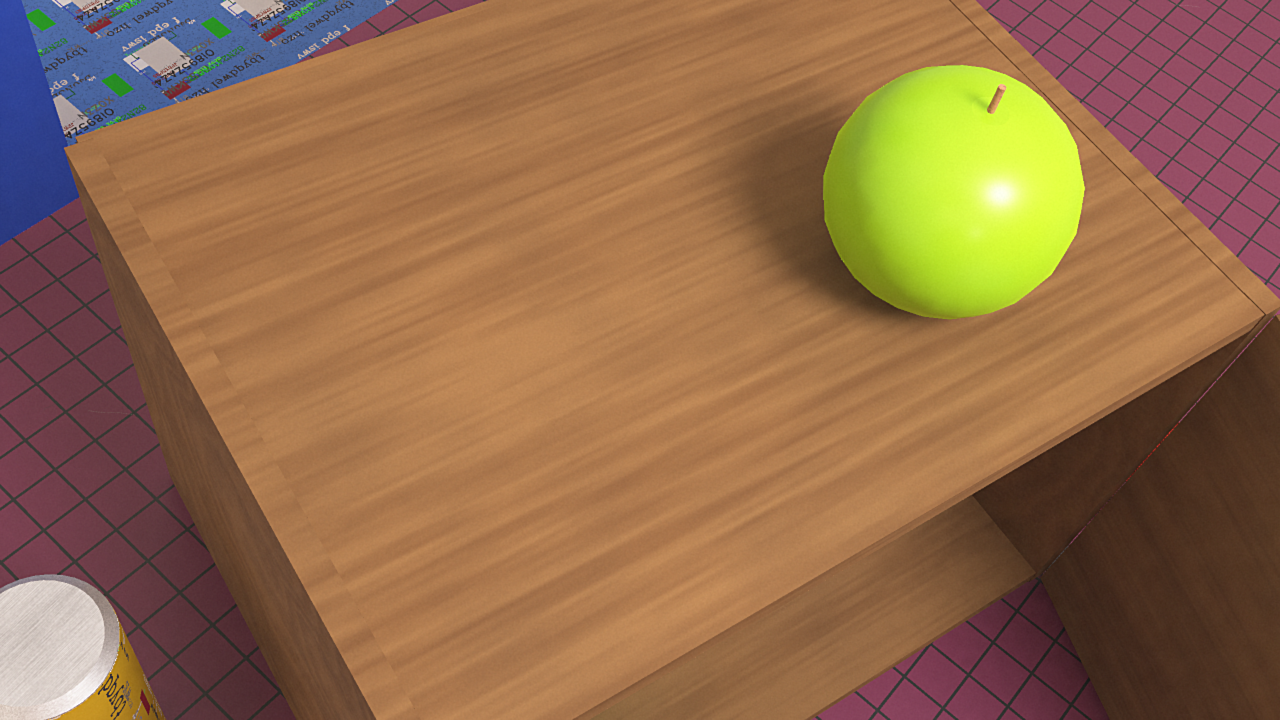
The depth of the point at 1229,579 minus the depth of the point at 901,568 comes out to -12 cm.
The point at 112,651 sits 46 cm from the camera.
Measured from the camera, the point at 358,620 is 38 cm away.
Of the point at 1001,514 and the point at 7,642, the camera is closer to the point at 7,642.
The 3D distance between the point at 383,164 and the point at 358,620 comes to 17 cm.
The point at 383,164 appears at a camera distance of 47 cm.
